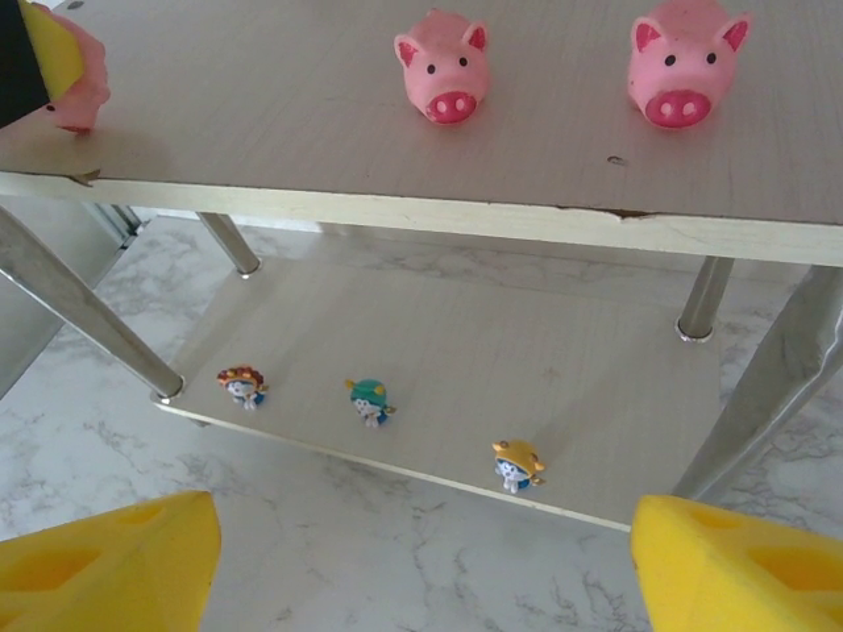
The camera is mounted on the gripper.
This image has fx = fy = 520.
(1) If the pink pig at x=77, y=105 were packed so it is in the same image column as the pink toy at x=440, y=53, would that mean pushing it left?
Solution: No
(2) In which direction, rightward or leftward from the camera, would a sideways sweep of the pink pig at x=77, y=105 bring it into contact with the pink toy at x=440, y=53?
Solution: Rightward
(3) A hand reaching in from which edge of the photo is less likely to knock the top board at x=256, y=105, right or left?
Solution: Right
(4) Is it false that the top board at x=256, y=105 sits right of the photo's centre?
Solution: Yes
